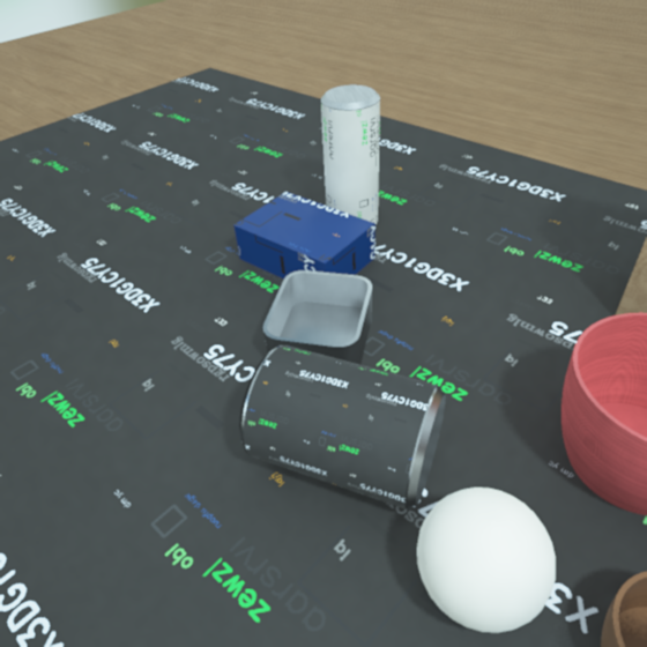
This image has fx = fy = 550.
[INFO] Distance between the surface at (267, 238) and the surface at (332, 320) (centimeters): 9.9
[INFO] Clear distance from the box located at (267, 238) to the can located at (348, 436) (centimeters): 11.4
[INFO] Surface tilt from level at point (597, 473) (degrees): 77
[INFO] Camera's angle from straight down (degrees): 48
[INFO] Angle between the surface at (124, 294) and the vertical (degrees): 90
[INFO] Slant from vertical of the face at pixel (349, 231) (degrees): 90
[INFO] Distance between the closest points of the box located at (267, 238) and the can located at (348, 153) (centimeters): 1.4
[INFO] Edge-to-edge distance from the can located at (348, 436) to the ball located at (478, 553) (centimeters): 1.1
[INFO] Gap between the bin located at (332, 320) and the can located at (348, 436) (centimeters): 2.2
